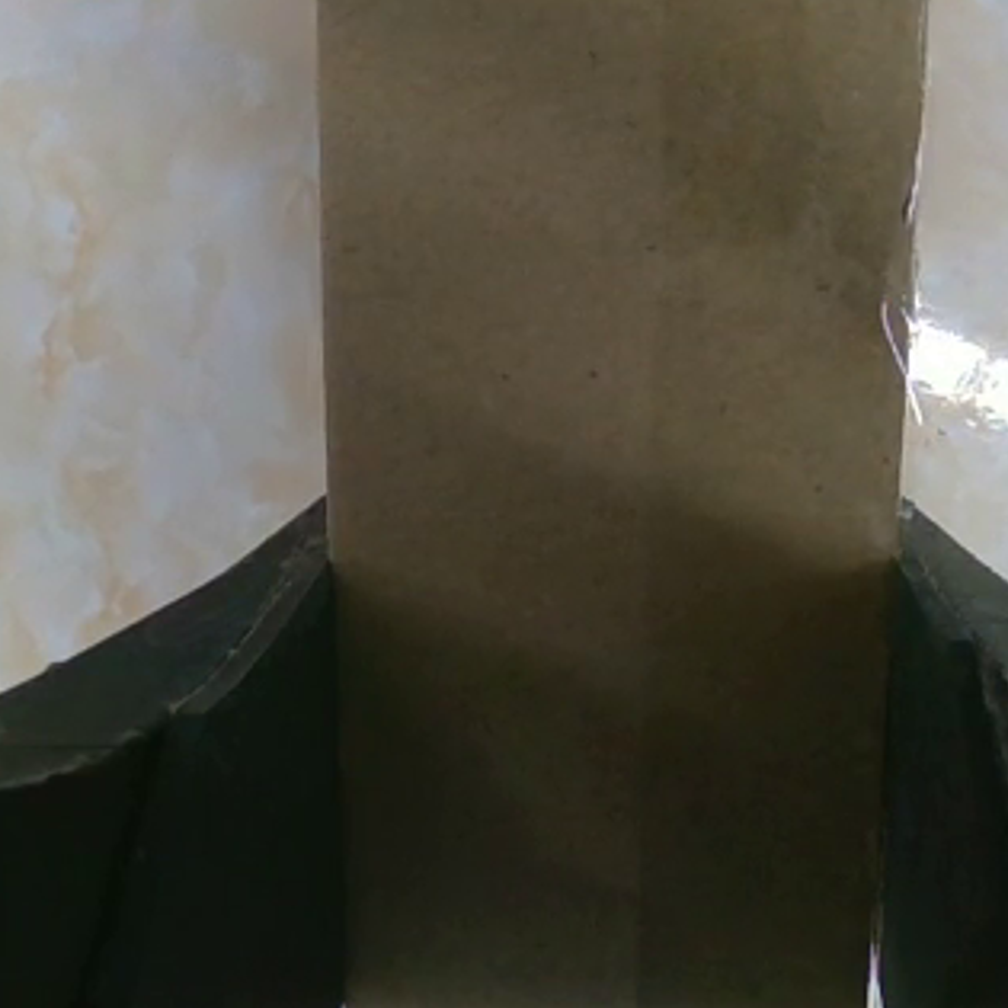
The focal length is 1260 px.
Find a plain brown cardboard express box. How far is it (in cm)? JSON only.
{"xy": [625, 78], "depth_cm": 10.1}
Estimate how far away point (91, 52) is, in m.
0.19
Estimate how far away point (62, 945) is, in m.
0.06
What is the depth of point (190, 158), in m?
0.20
